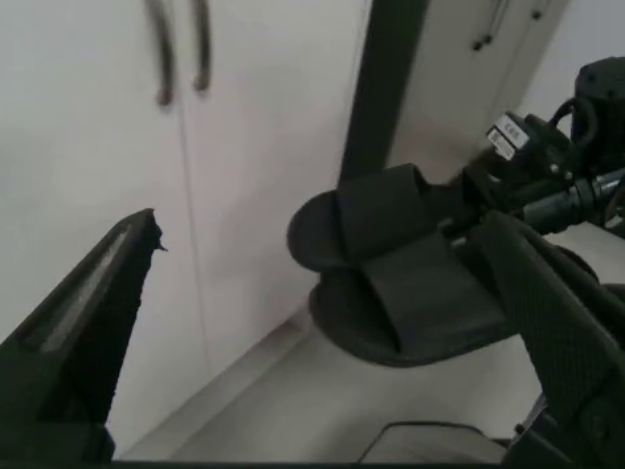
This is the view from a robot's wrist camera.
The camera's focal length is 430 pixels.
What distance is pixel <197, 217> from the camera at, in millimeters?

316 millimeters

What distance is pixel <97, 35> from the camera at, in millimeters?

198 millimeters

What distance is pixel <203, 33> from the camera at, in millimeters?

247 millimeters

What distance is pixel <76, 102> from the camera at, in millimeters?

203 millimeters

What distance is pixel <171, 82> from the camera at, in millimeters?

243 millimeters

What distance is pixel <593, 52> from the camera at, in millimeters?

1215 millimeters

